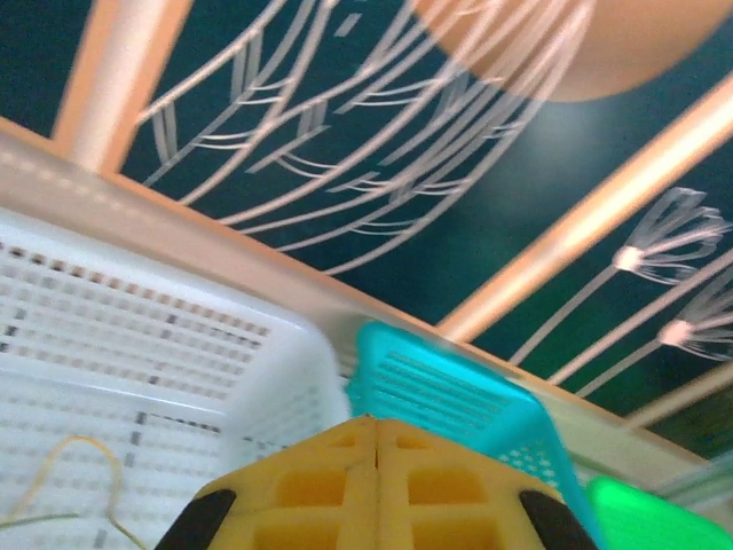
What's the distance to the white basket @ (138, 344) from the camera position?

About 12.6 inches

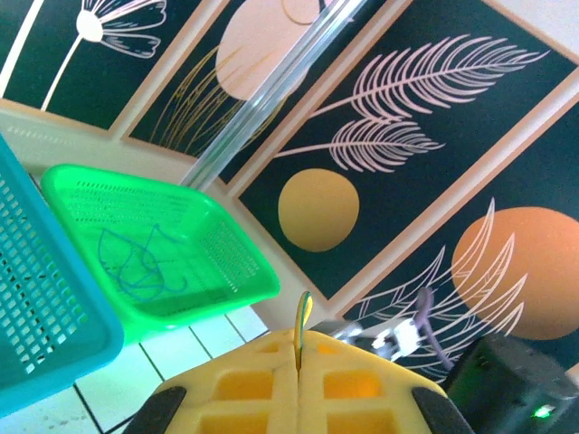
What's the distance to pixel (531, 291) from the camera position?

About 24.2 inches

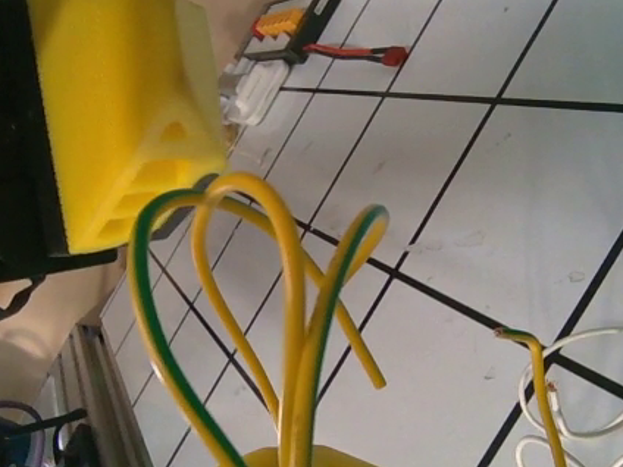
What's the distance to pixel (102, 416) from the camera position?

About 19.7 inches

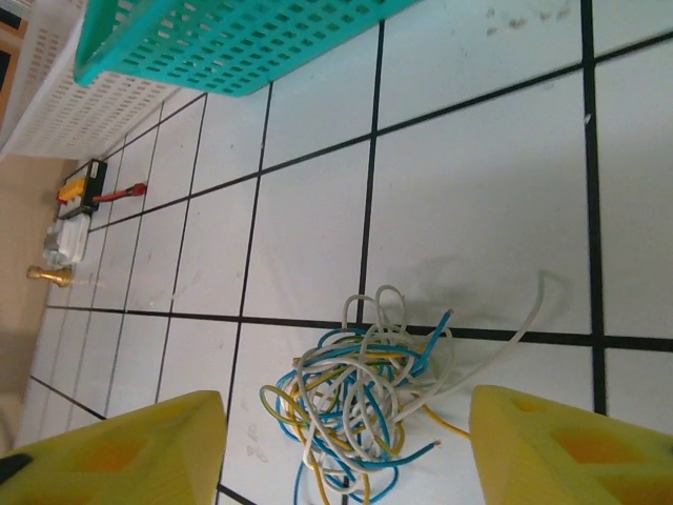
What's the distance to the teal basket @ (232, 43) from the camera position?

About 9.3 inches

